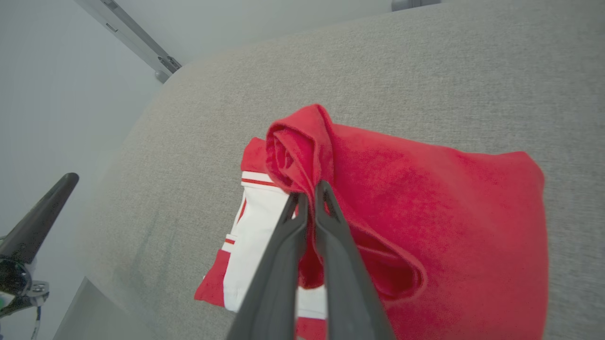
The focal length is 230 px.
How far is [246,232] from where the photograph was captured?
0.22 metres

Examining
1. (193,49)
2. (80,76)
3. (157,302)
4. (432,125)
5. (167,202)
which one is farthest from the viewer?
(193,49)

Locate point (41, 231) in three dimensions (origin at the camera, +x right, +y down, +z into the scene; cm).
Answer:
(-22.1, 5.3, 18.7)

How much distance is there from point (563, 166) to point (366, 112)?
6.12 inches

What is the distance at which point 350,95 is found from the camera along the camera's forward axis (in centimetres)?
26.3

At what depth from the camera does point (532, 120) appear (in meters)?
0.17

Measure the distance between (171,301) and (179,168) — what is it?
0.573ft

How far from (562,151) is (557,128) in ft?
0.07

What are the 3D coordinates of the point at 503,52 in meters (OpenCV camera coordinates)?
(0.191, -0.111, 0.212)

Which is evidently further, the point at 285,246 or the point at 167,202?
the point at 167,202

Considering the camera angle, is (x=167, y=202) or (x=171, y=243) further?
(x=167, y=202)

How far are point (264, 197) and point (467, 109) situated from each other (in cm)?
20.0

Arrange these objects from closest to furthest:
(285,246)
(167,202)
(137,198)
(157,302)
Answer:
(285,246) < (157,302) < (167,202) < (137,198)

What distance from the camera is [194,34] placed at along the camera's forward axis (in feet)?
2.90

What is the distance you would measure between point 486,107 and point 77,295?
4.187ft

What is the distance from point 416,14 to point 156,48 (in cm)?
109.4

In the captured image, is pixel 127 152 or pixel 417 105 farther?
pixel 127 152

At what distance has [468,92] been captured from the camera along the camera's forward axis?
0.679ft

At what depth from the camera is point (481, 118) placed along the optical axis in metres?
0.19

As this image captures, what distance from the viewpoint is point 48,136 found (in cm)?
70.4

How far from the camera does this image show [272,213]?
217 mm

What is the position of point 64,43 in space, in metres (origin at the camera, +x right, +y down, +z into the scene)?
(-0.770, -0.409, 0.716)

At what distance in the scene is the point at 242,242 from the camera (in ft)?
0.72
